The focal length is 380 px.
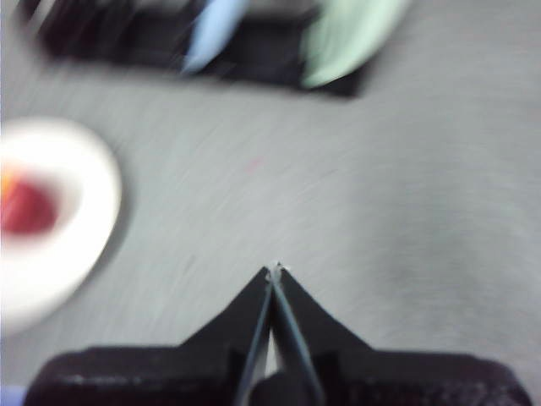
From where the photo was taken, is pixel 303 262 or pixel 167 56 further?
pixel 167 56

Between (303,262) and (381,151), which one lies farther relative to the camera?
(381,151)

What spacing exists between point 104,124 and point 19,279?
19.4 centimetres

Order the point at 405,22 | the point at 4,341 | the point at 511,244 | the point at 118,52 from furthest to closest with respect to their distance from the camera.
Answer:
the point at 405,22, the point at 118,52, the point at 511,244, the point at 4,341

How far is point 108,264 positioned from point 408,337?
12.13 inches

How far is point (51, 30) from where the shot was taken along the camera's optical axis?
0.46m

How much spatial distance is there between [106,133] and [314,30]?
0.29m

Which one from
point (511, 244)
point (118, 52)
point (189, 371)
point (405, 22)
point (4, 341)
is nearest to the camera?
point (189, 371)

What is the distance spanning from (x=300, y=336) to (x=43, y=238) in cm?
38.7

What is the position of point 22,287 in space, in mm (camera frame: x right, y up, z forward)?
(-245, -82, 367)

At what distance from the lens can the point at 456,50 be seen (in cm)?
55.0

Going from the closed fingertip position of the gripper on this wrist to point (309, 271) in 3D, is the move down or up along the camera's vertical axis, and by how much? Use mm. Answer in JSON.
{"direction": "down", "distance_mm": 47}

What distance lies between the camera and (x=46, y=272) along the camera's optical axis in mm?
375

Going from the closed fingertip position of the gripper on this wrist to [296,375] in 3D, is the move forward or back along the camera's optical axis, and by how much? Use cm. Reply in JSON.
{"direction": "back", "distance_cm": 4.6}

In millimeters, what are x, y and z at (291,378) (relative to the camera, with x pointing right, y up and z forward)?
(3, -43, 92)

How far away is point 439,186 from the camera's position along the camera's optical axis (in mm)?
452

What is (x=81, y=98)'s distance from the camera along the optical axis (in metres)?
0.47

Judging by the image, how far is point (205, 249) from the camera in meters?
0.40

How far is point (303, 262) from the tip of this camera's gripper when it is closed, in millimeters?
272

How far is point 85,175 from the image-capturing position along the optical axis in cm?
42.0

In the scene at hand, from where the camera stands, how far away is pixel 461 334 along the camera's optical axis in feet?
1.24

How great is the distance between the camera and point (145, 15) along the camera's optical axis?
517 millimetres

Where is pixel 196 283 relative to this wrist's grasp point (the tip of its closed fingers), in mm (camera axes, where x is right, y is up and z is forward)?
(-81, -57, 252)

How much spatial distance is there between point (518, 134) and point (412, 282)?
257 millimetres

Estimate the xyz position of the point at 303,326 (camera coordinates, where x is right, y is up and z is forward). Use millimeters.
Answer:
(6, -29, 88)

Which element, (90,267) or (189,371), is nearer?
(189,371)

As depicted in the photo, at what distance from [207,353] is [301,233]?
361 millimetres
